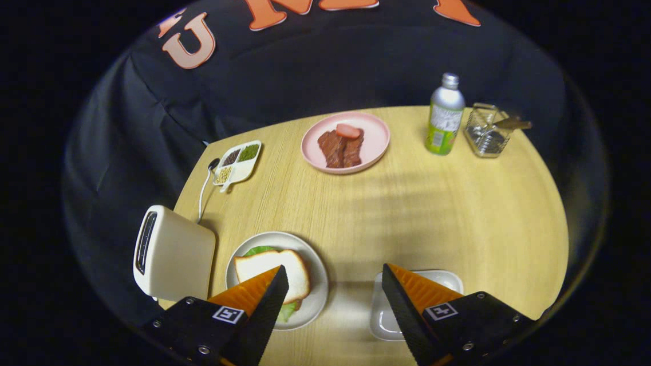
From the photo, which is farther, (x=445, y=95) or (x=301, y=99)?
(x=301, y=99)

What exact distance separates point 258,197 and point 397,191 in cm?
31.1

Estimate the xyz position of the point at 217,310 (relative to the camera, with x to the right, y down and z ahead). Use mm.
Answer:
(-55, 71, 60)

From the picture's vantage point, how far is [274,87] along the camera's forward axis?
58.7 centimetres

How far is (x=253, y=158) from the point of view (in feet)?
1.652

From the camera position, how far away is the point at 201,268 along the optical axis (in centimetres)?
30.1

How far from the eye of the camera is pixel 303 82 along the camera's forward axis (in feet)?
1.806

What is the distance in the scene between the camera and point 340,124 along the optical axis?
444 millimetres

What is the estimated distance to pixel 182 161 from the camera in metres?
0.821

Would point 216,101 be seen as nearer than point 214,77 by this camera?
No

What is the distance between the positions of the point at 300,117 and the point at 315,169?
0.383m

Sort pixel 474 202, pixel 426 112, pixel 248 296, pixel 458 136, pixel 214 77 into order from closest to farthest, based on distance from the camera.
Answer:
pixel 248 296 → pixel 474 202 → pixel 458 136 → pixel 426 112 → pixel 214 77

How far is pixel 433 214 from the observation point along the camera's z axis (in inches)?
11.10

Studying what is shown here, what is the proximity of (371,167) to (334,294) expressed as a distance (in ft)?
0.954

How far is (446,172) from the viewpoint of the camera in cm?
32.2

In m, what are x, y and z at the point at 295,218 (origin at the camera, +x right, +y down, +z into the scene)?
(-0.060, 0.080, 0.363)

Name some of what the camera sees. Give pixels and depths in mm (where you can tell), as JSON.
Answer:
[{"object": "toaster", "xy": [173, 255]}, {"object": "clear container", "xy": [486, 132]}, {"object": "small divided dish", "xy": [239, 162], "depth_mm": 517}, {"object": "grey plate", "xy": [315, 266], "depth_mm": 275}, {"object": "bottle", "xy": [445, 115], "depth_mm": 260}, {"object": "round wooden table", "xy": [449, 220], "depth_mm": 264}]

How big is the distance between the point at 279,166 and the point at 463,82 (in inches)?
25.16
